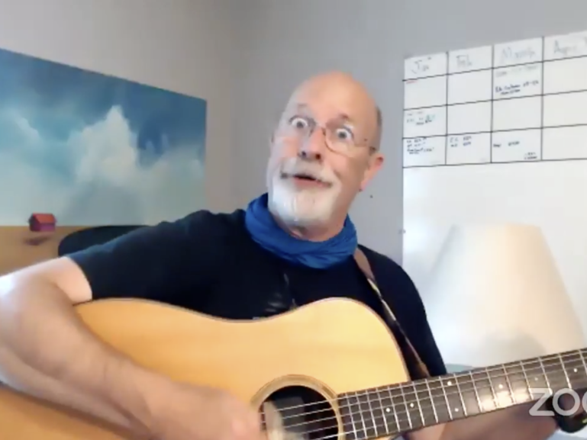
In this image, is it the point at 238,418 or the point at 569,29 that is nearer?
the point at 238,418

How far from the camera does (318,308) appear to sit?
38.7 inches

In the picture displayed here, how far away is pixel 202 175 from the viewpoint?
202 centimetres

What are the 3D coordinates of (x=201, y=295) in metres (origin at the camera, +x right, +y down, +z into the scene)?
(-0.15, 0.13, 1.04)

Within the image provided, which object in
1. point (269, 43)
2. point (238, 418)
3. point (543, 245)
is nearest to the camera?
point (238, 418)

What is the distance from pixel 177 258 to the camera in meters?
1.01

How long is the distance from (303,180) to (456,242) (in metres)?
0.43

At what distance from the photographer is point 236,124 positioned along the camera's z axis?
2180 millimetres

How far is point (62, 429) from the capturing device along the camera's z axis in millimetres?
849

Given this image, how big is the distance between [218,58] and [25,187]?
2.88ft

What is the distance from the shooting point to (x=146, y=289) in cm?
96

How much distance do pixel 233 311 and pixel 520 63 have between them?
106 centimetres

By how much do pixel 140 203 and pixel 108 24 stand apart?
51 centimetres

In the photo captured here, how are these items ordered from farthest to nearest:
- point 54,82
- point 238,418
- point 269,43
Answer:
point 269,43
point 54,82
point 238,418

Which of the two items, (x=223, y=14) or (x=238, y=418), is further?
(x=223, y=14)

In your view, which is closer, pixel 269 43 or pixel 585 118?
pixel 585 118

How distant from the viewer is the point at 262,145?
2.13 meters

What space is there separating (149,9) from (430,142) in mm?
925

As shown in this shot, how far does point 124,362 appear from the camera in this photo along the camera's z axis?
83cm

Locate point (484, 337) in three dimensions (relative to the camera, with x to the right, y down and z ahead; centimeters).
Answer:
(39, 24, 127)

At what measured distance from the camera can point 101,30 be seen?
1728mm

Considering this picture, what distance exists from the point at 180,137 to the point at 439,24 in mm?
830

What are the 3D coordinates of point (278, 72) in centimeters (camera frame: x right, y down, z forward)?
(-5, -49, 209)
